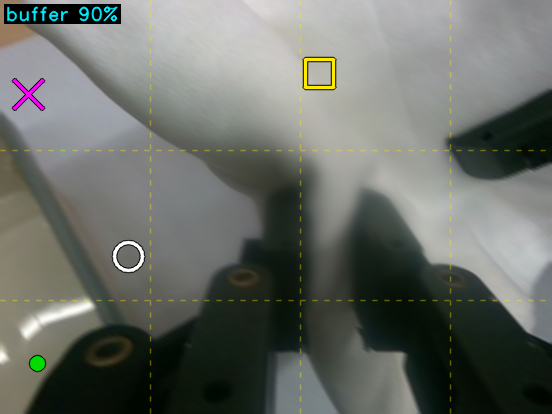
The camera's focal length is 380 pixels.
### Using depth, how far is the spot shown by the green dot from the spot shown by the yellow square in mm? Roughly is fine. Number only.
227

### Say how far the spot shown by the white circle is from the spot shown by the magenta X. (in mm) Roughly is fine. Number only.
160

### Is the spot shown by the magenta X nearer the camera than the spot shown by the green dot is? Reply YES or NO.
NO

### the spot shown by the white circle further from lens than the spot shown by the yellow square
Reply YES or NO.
YES

